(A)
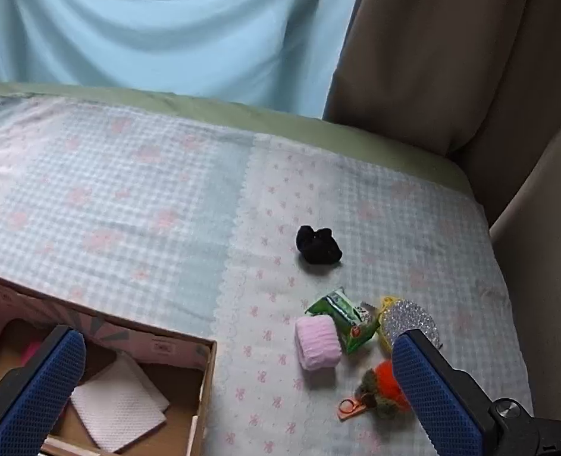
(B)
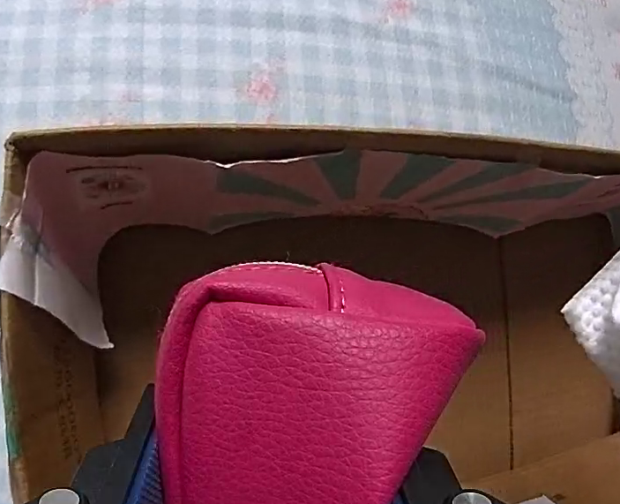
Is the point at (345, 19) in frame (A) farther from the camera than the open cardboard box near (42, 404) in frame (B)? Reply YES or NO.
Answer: YES
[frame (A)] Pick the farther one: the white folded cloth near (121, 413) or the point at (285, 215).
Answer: point at (285, 215)
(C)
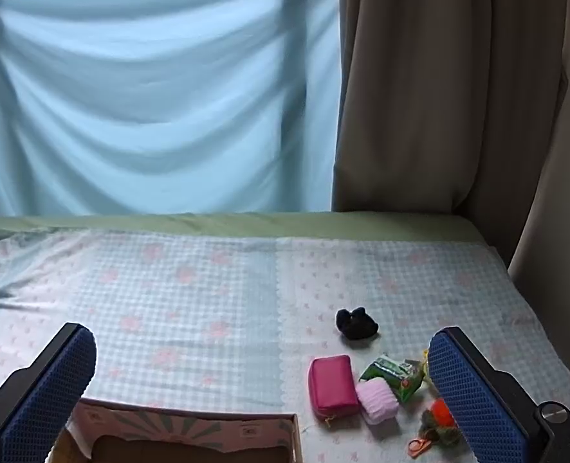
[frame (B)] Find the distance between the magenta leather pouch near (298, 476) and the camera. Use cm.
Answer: 8.6
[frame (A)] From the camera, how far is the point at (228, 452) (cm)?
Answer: 37.9
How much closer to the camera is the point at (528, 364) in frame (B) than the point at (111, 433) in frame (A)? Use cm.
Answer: 7.0
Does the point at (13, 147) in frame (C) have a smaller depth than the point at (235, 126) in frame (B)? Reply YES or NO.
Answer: NO
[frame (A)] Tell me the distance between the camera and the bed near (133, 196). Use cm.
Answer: 59.8
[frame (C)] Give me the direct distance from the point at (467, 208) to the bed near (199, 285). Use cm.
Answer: 74.8
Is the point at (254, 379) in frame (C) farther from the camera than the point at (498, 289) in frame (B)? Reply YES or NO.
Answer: YES
